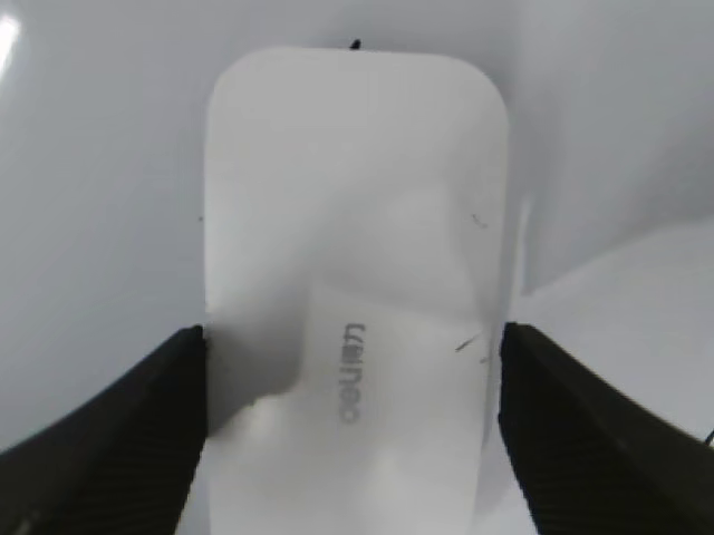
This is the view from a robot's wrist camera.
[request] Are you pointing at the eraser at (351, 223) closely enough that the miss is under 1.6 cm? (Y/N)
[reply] N
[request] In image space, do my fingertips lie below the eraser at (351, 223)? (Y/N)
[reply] Y
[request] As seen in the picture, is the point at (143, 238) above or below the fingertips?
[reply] above
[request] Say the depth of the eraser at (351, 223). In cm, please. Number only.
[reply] 11.0
